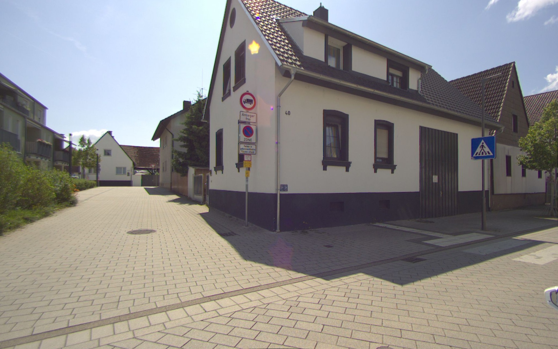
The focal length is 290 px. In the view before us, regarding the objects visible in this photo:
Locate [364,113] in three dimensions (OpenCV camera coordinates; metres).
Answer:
(3.13, -2.28, 10.77)

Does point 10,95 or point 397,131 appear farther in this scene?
point 10,95

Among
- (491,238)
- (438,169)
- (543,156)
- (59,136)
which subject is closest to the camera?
(491,238)

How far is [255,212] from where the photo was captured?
934cm

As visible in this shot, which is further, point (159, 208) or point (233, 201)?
point (159, 208)

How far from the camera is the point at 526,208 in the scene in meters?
17.6

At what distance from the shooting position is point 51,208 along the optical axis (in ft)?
38.2

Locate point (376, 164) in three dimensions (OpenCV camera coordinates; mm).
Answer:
(3656, -443, 10975)

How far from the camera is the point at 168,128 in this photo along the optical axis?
2997cm

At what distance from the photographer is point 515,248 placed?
6905 millimetres

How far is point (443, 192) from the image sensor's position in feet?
45.5

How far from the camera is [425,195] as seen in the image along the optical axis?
1299 cm

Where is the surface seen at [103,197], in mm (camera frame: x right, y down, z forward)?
(-11711, 1327, 18872)

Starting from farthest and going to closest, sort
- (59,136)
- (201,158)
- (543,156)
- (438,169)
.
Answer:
(59,136) → (201,158) → (543,156) → (438,169)

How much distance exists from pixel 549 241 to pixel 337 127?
6.78 metres

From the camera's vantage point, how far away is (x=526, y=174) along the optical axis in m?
20.8

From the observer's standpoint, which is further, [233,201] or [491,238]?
[233,201]

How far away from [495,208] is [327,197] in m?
13.5

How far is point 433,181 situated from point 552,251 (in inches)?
280

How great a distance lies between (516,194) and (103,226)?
24.1 m

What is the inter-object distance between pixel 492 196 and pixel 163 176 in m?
32.2

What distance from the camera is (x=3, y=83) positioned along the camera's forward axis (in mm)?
22929

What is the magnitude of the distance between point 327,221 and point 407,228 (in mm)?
2682
